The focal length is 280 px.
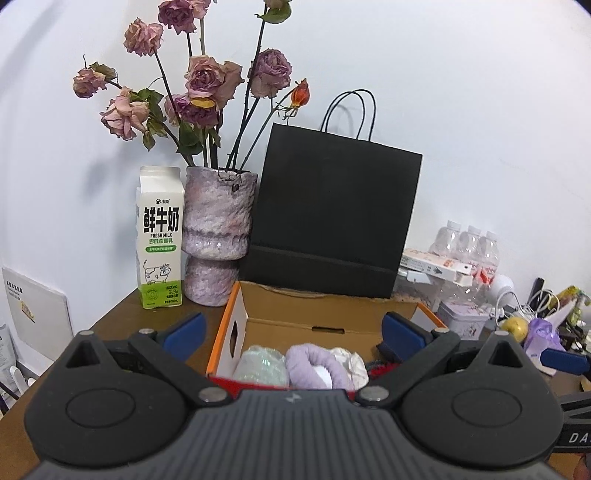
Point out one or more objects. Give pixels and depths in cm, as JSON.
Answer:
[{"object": "mottled purple vase", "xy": [218, 236], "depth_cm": 42.2}, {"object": "lilac towel roll", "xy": [317, 360], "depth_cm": 28.7}, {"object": "fresh-milk carton", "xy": [160, 236], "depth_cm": 39.1}]

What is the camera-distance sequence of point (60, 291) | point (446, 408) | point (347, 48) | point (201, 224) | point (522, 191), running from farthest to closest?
point (60, 291)
point (522, 191)
point (347, 48)
point (201, 224)
point (446, 408)

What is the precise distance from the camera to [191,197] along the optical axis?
0.41m

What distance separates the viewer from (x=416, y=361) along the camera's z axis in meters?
0.07

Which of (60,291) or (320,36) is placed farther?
(60,291)

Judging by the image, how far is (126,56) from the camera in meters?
0.44

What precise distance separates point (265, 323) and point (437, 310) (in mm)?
356

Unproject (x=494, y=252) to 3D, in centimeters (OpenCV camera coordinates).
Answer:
(46.6, 1.4, 51.7)

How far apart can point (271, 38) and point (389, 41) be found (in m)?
0.25

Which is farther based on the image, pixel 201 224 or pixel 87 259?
pixel 87 259

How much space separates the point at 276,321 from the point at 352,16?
63.4 cm

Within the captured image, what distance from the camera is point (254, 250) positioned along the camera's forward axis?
0.44 metres

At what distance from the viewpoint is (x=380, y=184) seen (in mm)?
411

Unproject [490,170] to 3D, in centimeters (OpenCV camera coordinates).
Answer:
(45.8, -17.5, 50.5)

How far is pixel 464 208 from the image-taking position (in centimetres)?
52.9

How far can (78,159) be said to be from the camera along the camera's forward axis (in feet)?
1.65

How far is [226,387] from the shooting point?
0.21m

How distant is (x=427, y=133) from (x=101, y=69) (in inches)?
24.80
